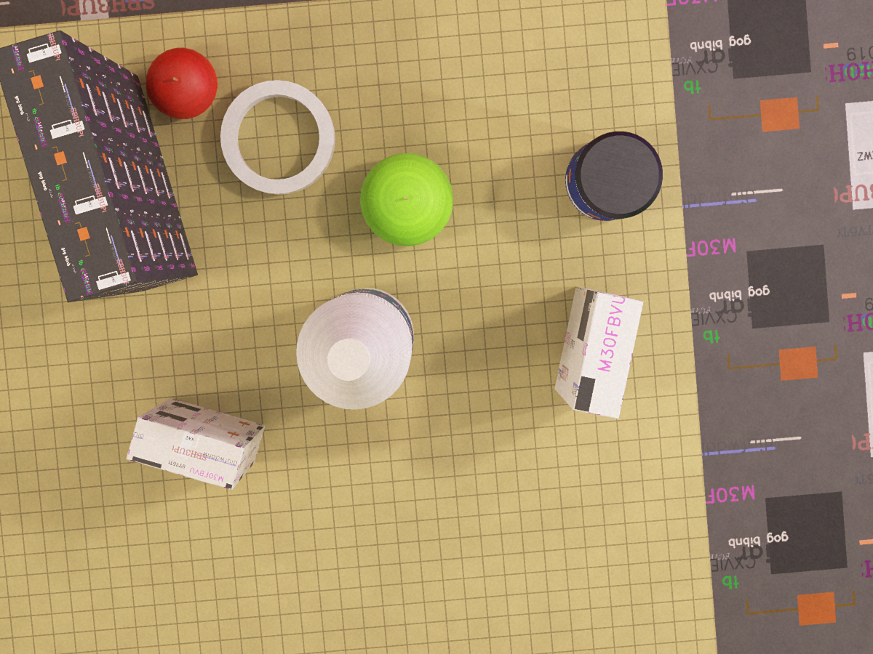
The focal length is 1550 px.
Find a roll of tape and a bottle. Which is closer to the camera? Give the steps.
Roll of tape: pixel (237, 118), depth ≈ 139.1 cm
Bottle: pixel (356, 348), depth ≈ 111.5 cm
Comparison: 111.5 < 139.1
Closer: bottle
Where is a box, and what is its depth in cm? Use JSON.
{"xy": [94, 168], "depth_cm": 112.0}
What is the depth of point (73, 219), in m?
1.122
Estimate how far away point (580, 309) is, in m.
1.341
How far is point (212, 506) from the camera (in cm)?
143.3
